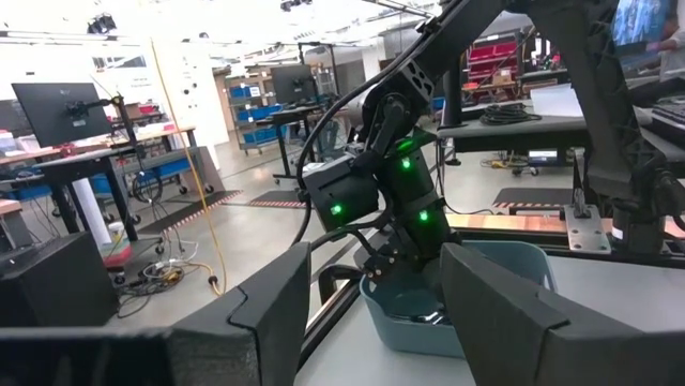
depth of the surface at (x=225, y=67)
5274 mm.
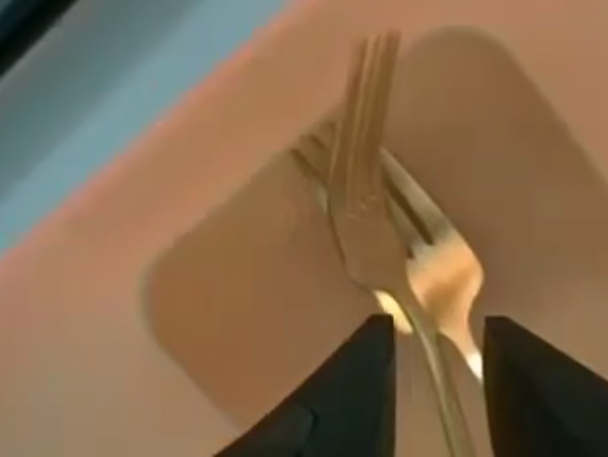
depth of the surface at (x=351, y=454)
61 mm.
